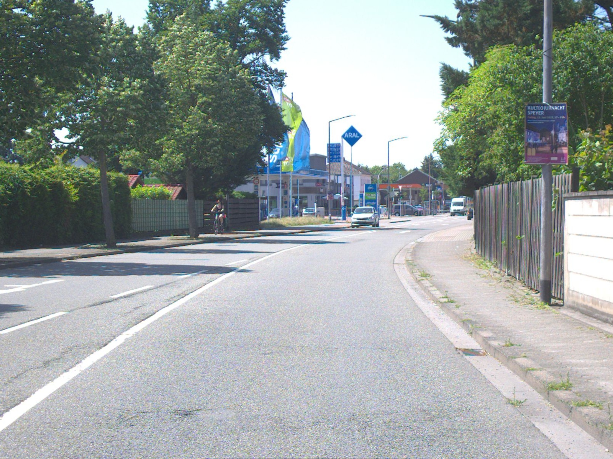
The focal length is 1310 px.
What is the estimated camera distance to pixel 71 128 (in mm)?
44566

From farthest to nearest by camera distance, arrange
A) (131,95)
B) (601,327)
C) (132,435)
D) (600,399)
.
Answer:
(131,95), (601,327), (600,399), (132,435)

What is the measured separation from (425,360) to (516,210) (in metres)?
14.2

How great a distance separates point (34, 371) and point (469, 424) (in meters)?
4.45

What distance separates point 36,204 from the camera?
42090 mm

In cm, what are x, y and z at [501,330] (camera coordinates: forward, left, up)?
(1530, -228, -117)

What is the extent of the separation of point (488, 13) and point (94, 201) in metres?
17.0

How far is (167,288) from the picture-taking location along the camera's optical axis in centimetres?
2357

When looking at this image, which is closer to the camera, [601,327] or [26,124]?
[601,327]

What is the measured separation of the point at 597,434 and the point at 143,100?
3399 cm

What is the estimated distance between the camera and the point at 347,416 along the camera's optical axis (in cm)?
948

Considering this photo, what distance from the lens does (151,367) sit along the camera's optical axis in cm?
1224

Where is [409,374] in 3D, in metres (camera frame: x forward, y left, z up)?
(11.94, -0.94, -1.31)

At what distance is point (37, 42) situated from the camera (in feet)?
95.5

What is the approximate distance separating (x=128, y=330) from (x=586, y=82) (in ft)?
36.1

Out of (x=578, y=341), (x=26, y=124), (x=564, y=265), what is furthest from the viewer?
(x=26, y=124)

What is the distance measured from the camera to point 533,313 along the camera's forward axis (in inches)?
687

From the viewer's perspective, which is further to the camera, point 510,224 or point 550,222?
point 510,224

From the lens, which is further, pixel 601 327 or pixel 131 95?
pixel 131 95

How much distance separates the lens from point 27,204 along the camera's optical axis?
4188cm

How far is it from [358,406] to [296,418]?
767 millimetres

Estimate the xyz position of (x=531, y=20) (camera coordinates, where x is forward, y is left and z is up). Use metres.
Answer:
(35.70, -6.13, 5.65)

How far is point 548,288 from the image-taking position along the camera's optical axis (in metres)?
20.9
